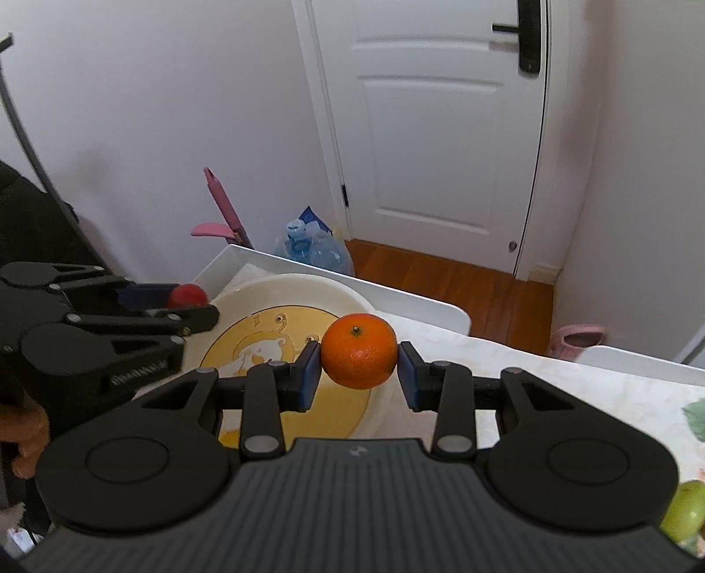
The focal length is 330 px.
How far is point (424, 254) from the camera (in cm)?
144.1
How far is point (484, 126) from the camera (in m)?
0.91
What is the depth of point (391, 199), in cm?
130.1
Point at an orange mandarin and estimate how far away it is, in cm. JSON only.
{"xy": [359, 350], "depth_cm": 12.3}
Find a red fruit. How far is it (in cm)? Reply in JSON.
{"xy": [190, 294], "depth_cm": 20.0}
